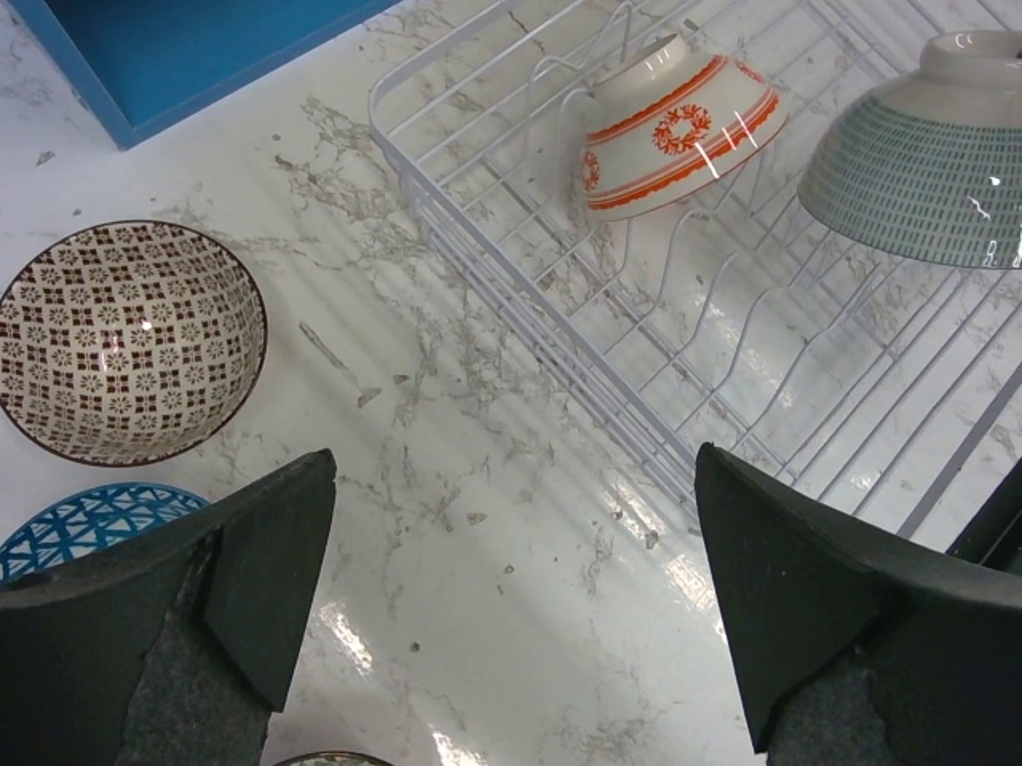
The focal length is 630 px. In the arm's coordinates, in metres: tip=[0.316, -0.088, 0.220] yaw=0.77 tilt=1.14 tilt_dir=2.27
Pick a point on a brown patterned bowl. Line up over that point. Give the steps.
Brown patterned bowl: pixel (133, 323)
Spot straight below the gripper: (464, 512)
Offset right in the image ≈ -0.178 m
Offset up in the image ≈ 0.096 m
Image right, in the arm's axes = (cos(yaw), sin(yaw)) = (cos(0.77), sin(0.77)) = (0.718, 0.696)
Image up, in the arm's axes = (-sin(yaw), cos(yaw)) = (-0.696, 0.718)
Move = offset right × image right + offset up × image up = -0.178 × (0.718, 0.696) + 0.096 × (-0.696, 0.718) = (-0.195, -0.055) m
New position = tip + move = (0.316, -0.088) + (-0.195, -0.055) = (0.121, -0.143) m
Distance to move = √((-0.195)² + (-0.055)²) = 0.203 m
Lined up before moving (within 0.02 m)? 0.203 ≥ 0.02, so no
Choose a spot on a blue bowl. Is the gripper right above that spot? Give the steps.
Blue bowl: pixel (101, 517)
Spot straight below the gripper: (464, 512)
Offset right in the image ≈ -0.165 m
Offset up in the image ≈ -0.006 m
Image right, in the arm's axes = (cos(yaw), sin(yaw)) = (cos(0.77), sin(0.77)) = (0.718, 0.696)
Image up, in the arm's axes = (-sin(yaw), cos(yaw)) = (-0.696, 0.718)
Move = offset right × image right + offset up × image up = -0.165 × (0.718, 0.696) + (-0.006) × (-0.696, 0.718) = (-0.114, -0.119) m
New position = tip + move = (0.316, -0.088) + (-0.114, -0.119) = (0.202, -0.207) m
Distance to move = √((-0.114)² + (-0.119)²) = 0.165 m
Lined up (within 0.02 m)? 0.165 ≥ 0.02, so no
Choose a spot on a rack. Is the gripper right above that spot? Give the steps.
Rack: pixel (714, 318)
Spot straight below the gripper: (464, 512)
Offset right in the image ≈ 0.159 m
Offset up in the image ≈ 0.124 m
Image right, in the arm's axes = (cos(yaw), sin(yaw)) = (cos(0.77), sin(0.77)) = (0.718, 0.696)
Image up, in the arm's axes = (-sin(yaw), cos(yaw)) = (-0.696, 0.718)
Move = offset right × image right + offset up × image up = 0.159 × (0.718, 0.696) + 0.124 × (-0.696, 0.718) = (0.028, 0.200) m
New position = tip + move = (0.316, -0.088) + (0.028, 0.200) = (0.344, 0.112) m
Distance to move = √(0.028² + 0.200²) = 0.202 m
Lined up (within 0.02 m)? 0.202 ≥ 0.02, so no
